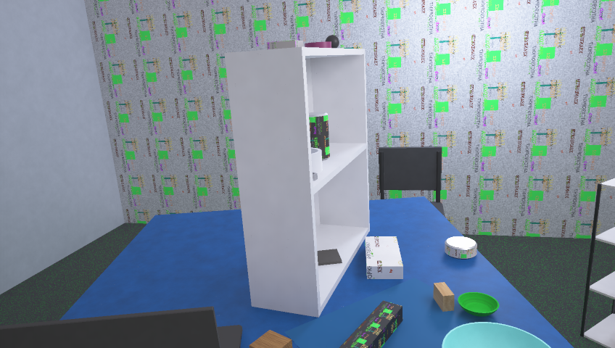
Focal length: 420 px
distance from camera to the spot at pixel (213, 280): 1136 mm.
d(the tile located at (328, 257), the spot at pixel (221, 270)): 303 mm.
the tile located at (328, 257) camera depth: 1177 mm.
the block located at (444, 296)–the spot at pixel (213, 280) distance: 588 mm.
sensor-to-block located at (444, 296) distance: 925 mm.
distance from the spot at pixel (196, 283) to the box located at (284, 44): 653 mm.
